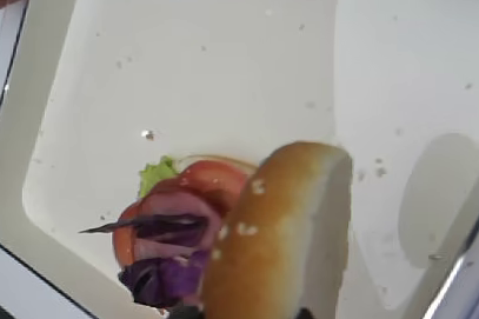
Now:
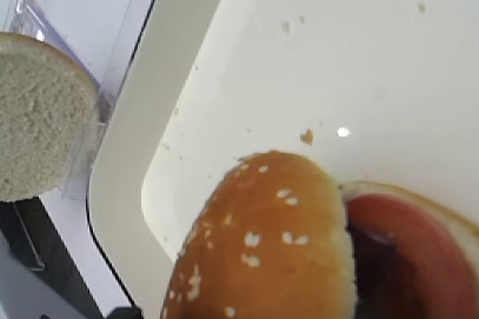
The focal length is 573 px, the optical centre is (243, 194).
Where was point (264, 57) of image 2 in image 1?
[107, 85]
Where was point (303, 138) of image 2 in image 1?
[147, 137]
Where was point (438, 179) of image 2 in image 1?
[234, 146]
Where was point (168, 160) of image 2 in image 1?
[42, 170]
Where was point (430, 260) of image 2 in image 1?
[238, 189]
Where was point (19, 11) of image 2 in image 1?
out of view
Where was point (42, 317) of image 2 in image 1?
out of view
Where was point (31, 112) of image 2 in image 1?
out of view
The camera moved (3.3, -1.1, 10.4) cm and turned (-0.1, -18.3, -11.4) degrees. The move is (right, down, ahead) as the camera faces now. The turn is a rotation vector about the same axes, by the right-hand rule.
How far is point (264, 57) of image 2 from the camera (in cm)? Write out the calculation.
Match in image 1: (107, 85)
Lens distortion: small
Without the rotation = (107, 85) rotated by (0.1, 18.3, 11.4) degrees = (315, 80)
Disparity in x = 315 - 264 = 51 px
Pixels from centre = 315 - 243 = 72 px
Depth = (focal length × move right - pixels from centre × move ahead) / disparity = (573 × 3.3 - 72 × 10.4) / 51 = (1890.9 - 748.8) / 51 = 1142.1 / 51 = 22.4 cm
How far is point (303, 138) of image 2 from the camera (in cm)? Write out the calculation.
Match in image 1: (147, 137)
Lens distortion: small
Without the rotation = (147, 137) rotated by (0.1, 18.3, 11.4) degrees = (344, 136)
Disparity in x = 344 - 303 = 41 px
Pixels from centre = 344 - 243 = 101 px
Depth = (focal length × move right - pixels from centre × move ahead) / disparity = (573 × 3.3 - 101 × 10.4) / 41 = (1890.9 - 1050.4) / 41 = 840.5 / 41 = 20.5 cm
